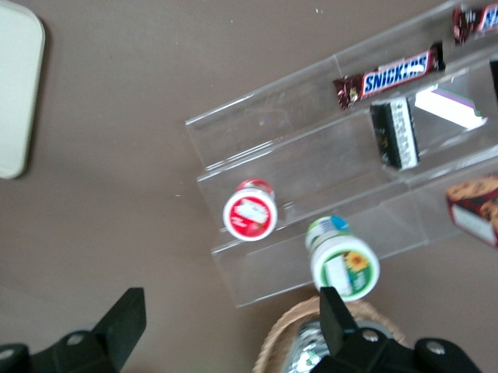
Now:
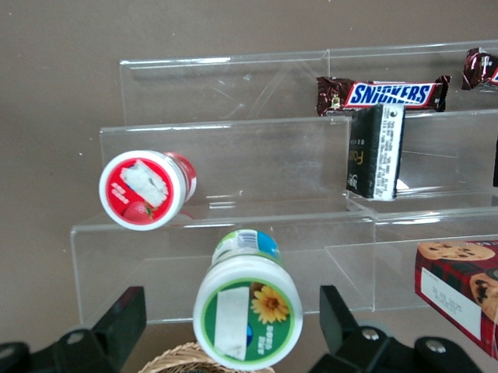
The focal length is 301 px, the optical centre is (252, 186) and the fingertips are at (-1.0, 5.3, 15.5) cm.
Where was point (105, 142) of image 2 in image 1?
[203, 187]
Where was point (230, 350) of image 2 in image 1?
[341, 291]
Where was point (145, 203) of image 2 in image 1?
[255, 223]
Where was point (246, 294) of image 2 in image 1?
[340, 259]
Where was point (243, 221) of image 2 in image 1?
[318, 212]
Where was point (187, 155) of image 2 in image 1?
[260, 177]
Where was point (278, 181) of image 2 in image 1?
[330, 173]
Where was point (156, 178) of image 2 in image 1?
[257, 206]
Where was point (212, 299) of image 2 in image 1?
[323, 268]
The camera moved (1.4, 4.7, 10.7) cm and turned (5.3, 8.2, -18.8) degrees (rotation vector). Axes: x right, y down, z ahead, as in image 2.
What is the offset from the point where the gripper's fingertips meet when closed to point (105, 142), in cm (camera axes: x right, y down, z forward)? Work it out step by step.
Match in image 1: (203, 187)
Lens distortion: small
Without the rotation = (203, 187) rotated by (-5.3, -8.2, 18.8) degrees = (156, 191)
Disparity in x = 156 - 105 = 51 px
Pixels from centre = 156 - 252 = -96 px
Depth = (focal length * move right - pixels from centre * move ahead) / disparity = (301 * 1.4 - (-96) * 10.7) / 51 = (421.4 - (-1027.2)) / 51 = 1448.6 / 51 = 28.4 cm
Right of the camera = (x - centre x) * depth / focal length = (105 - 252) * 28.4 / 301 = -13.9 cm
Down from the camera = (y - centre y) * depth / focal length = (142 - 186) * 28.4 / 301 = -4.2 cm
From the fingertips = (right, down, depth) - fingertips = (-13.9, -4.2, 28.4) - (-1.0, 5.3, 15.5) = (-12.9, -9.5, 12.9) cm
Would the fingertips close on that exact spot? no
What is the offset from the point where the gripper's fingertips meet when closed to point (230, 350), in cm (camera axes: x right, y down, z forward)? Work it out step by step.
Match in image 1: (341, 291)
Lens distortion: small
Without the rotation = (341, 291) rotated by (-5.3, -8.2, 18.8) degrees = (256, 337)
Disparity in x = 256 - 230 = 26 px
Pixels from centre = 256 - 252 = 4 px
Depth = (focal length * move right - pixels from centre * move ahead) / disparity = (301 * 1.4 - 4 * 10.7) / 26 = (421.4 - 42.8) / 26 = 378.6 / 26 = 14.6 cm
Right of the camera = (x - centre x) * depth / focal length = (230 - 252) * 14.6 / 301 = -1.1 cm
Down from the camera = (y - centre y) * depth / focal length = (350 - 186) * 14.6 / 301 = 8.0 cm
From the fingertips = (right, down, depth) - fingertips = (-1.1, 8.0, 14.6) - (-1.0, 5.3, 15.5) = (-0.1, 2.7, -0.9) cm
Would the fingertips close on that exact spot? no
